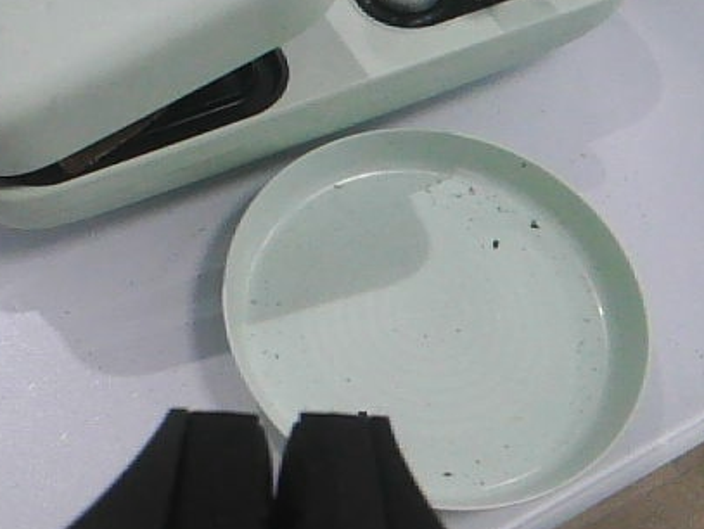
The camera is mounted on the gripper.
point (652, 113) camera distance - 472 mm
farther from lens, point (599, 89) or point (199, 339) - Point (599, 89)
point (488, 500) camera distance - 337 mm
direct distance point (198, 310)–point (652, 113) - 268 mm
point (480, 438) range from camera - 357 mm
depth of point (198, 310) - 376 mm
